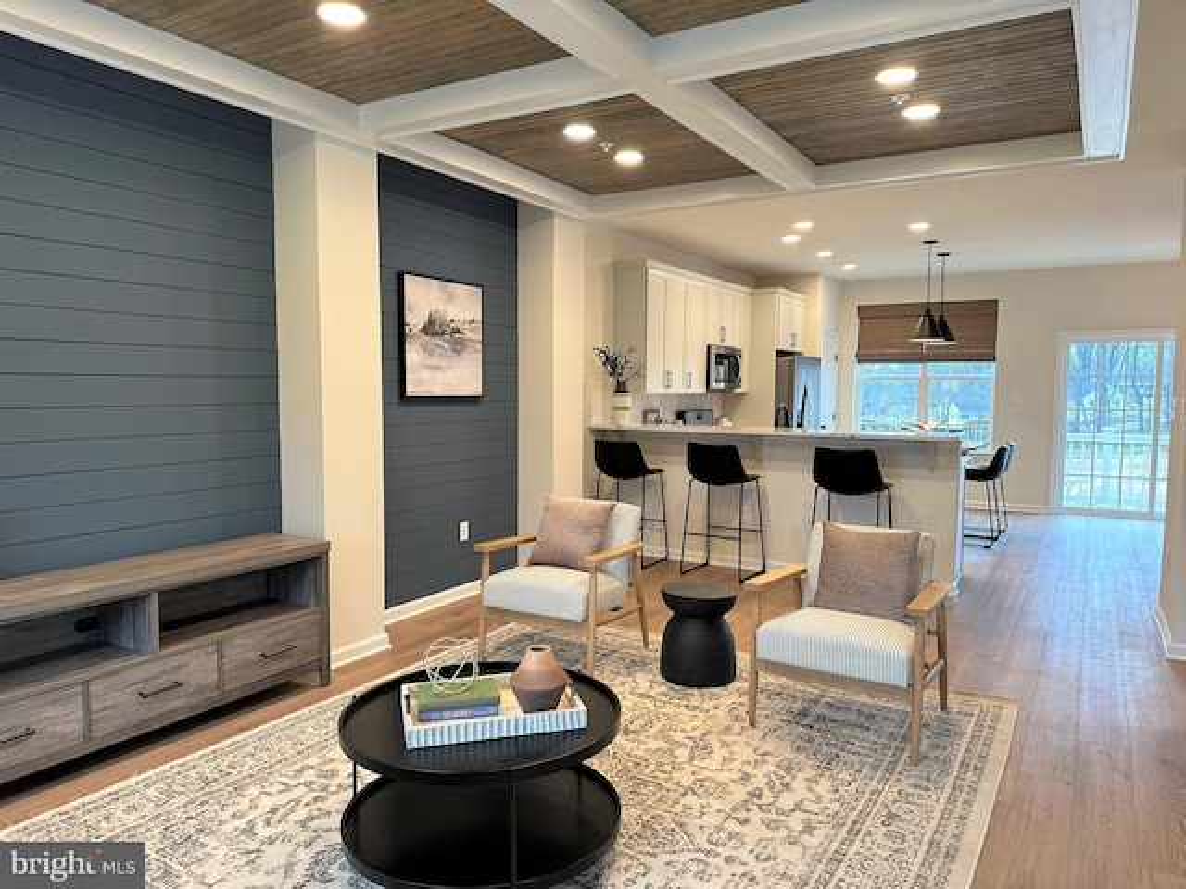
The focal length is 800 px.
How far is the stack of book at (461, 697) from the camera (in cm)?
220.5
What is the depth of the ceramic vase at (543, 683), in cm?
223.4
